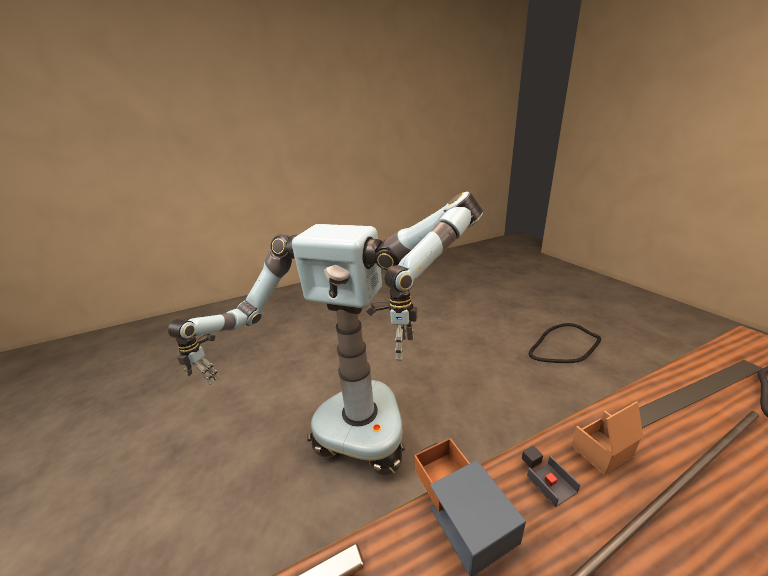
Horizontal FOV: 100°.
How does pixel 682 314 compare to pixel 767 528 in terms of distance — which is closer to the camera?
pixel 767 528

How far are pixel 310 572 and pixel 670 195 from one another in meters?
3.852

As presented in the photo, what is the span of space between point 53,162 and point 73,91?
1.967 ft

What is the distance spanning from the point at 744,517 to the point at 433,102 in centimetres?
415.2

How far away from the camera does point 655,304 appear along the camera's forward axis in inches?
120.61

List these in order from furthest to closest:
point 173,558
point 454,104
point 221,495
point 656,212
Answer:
1. point 454,104
2. point 656,212
3. point 221,495
4. point 173,558

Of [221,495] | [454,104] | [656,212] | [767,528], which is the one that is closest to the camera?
[767,528]

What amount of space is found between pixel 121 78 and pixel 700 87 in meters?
4.708

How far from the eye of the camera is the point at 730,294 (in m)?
2.738

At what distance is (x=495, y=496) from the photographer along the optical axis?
736 millimetres

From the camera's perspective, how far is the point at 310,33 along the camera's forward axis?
310.0 cm

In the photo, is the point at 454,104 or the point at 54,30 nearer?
the point at 54,30

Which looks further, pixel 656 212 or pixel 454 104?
pixel 454 104

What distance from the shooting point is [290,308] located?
3.436m

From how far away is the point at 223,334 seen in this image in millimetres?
3062

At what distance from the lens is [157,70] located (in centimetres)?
275.0

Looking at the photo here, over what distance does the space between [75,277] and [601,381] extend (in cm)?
453.3

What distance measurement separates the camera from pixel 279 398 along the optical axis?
2.275 metres

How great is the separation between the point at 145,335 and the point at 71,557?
2032mm

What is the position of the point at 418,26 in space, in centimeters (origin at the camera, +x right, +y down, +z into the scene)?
(37.0, -280.1, 347.6)

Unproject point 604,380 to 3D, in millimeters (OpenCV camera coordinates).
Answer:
(1520, 637, 2237)

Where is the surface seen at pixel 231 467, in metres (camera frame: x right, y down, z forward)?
(-0.856, 1.007, 1.821)

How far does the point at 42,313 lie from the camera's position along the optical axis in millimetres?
3051
